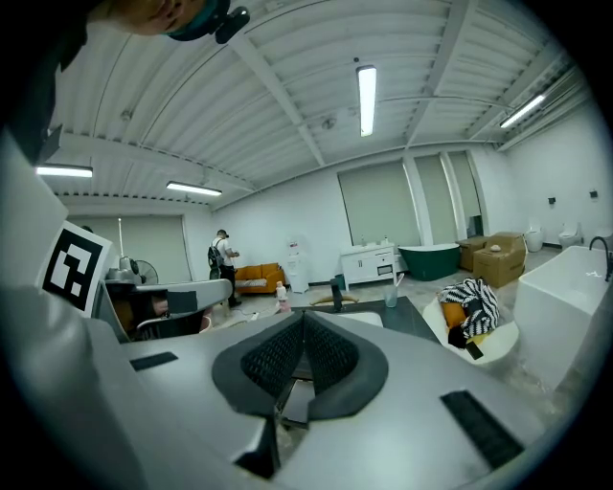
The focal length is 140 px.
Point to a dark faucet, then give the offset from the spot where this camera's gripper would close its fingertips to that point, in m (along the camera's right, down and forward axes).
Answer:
(336,294), offset (0.168, 0.235, 0.646)

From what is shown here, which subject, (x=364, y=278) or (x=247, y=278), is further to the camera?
(x=247, y=278)

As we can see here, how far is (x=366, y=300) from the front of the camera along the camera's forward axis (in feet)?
7.238

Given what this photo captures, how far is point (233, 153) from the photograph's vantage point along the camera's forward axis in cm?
209.8

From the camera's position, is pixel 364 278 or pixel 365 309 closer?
pixel 365 309

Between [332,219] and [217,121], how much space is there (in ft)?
8.961

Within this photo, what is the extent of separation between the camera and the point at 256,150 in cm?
220.6

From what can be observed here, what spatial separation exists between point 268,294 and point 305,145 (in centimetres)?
329.6

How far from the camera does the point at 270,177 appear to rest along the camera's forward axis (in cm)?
334.6

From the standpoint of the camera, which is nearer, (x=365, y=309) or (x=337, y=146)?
(x=365, y=309)

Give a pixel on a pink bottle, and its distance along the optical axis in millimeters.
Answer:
[282,298], 784 millimeters

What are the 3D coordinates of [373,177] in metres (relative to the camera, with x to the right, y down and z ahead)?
(1.472, -1.437, 2.904)

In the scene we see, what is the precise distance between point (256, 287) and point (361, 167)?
3666mm

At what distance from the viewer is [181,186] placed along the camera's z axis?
1909mm

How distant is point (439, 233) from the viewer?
2486mm

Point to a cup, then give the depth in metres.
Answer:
(392, 296), 0.652 metres

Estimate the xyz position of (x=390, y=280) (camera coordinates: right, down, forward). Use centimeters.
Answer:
(166.4, 78.7, 260.0)

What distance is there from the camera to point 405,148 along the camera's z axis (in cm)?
248.5

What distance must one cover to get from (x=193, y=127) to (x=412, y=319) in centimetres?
272.8

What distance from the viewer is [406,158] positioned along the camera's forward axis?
254.5 centimetres
